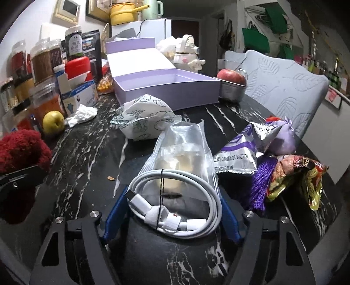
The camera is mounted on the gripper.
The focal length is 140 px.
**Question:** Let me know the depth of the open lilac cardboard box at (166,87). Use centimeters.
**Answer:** Its depth is about 22.8 centimetres.

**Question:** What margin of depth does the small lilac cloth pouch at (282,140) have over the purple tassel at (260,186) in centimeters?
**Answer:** 3.0 centimetres, approximately.

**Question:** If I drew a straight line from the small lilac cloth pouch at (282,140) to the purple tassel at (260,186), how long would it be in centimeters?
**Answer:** I'd say 8.5 centimetres.

